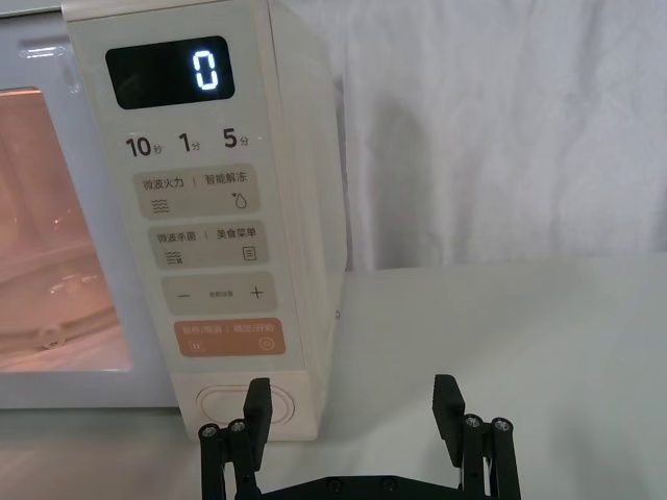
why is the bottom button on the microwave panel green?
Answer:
It isn't green, the bottom panel button is orange.
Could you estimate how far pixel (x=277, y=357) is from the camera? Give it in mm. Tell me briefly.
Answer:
I'd estimate 221 millimeters.
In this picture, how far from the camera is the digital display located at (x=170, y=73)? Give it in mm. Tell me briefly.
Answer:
I'd estimate 169 millimeters.
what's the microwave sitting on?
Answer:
a pale, smooth tabletop
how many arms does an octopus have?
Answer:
An octopus has eight arms.
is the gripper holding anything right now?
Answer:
No, the jaws are open with nothing between them.
